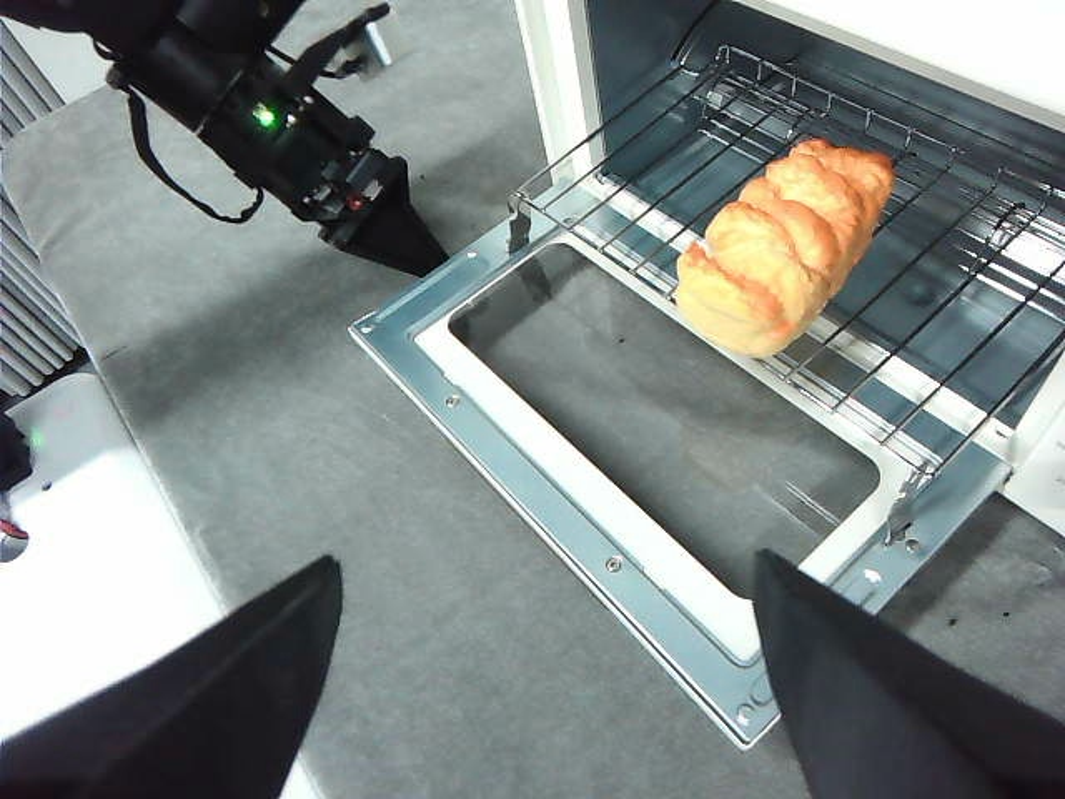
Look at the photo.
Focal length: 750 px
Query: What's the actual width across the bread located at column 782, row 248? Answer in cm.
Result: 5.7 centimeters
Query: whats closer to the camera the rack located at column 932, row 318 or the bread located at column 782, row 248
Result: The bread
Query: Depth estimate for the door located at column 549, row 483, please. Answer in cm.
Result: 37.2 centimeters
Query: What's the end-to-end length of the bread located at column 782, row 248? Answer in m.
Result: 0.102 meters
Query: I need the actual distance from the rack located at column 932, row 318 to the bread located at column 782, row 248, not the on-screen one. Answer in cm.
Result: 13.8 centimeters
